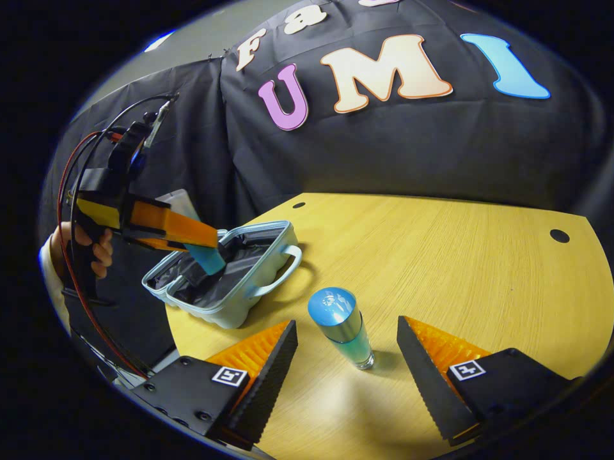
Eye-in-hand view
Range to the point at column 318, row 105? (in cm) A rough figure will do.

60 centimeters.

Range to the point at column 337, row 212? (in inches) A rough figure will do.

26 inches.

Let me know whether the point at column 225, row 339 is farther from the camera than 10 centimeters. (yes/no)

Yes.

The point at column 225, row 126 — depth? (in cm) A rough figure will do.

105 centimeters.

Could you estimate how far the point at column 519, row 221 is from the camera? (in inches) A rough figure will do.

11 inches.

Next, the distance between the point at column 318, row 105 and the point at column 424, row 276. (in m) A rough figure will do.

0.68 meters.

